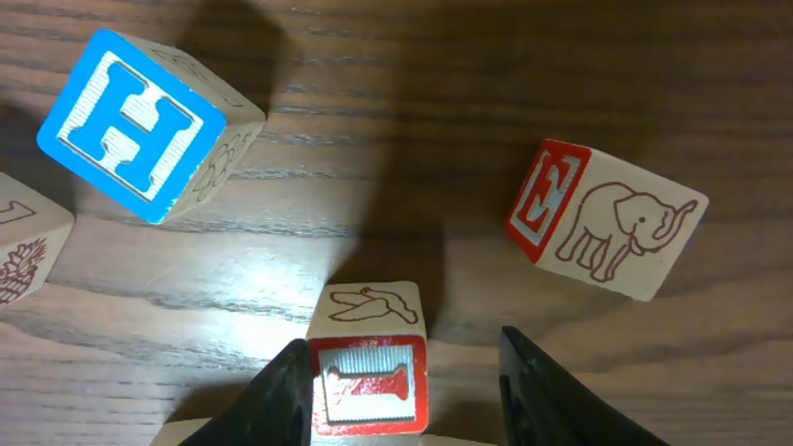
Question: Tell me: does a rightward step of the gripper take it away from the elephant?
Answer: No.

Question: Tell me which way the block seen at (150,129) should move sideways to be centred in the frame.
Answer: right

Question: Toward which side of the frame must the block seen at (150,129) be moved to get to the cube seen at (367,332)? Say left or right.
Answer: right

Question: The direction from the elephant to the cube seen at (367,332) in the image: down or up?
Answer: down

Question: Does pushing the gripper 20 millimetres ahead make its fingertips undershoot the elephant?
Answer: No.

